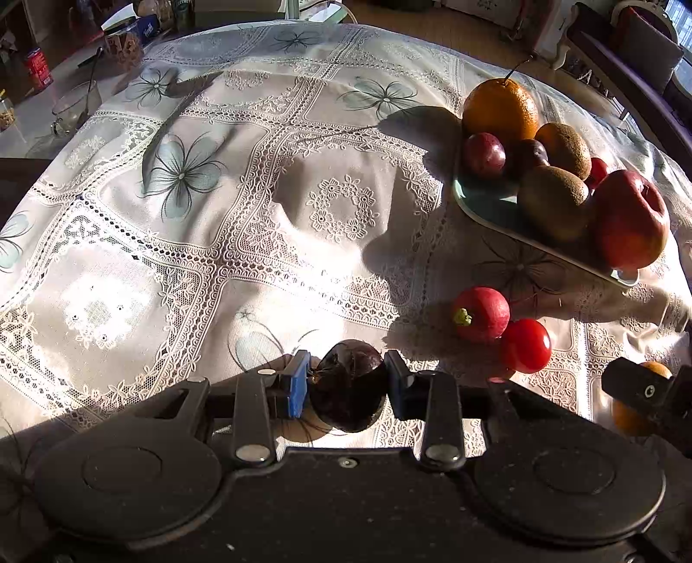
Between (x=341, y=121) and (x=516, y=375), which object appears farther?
(x=341, y=121)

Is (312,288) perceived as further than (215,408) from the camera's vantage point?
Yes

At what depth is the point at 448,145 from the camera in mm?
235

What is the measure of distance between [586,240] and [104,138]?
0.433 metres

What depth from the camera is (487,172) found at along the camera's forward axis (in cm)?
21.2

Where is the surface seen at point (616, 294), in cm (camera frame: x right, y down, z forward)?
(21.7, 1.0, 19.7)

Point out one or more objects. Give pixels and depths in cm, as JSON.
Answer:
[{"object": "dark plum", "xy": [348, 385], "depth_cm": 12.8}]

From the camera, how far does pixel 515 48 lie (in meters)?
1.555

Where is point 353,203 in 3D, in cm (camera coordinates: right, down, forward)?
(0.3, -5.3, 21.3)

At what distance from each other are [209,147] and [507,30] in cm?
256.4

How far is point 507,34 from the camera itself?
1.576 m

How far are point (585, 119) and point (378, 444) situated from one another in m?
0.492

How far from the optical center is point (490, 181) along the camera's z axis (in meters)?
0.219

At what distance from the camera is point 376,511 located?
4.5cm

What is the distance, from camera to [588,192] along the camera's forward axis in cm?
17.6

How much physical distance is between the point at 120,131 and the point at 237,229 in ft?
0.600

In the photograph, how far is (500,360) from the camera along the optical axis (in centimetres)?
18.5

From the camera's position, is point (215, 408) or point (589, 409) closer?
point (215, 408)
